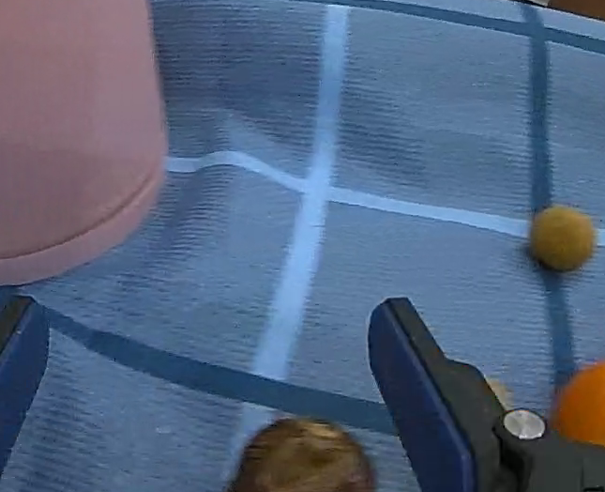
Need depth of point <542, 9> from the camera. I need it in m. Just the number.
0.278

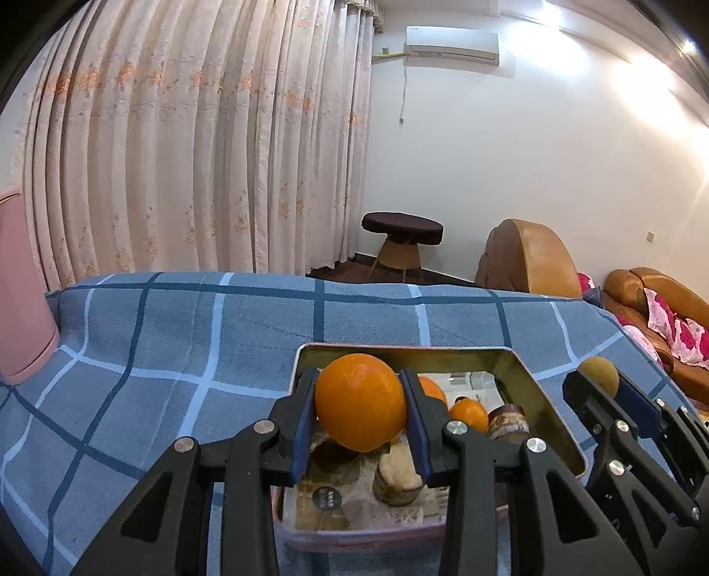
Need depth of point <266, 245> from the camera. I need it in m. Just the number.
1.439

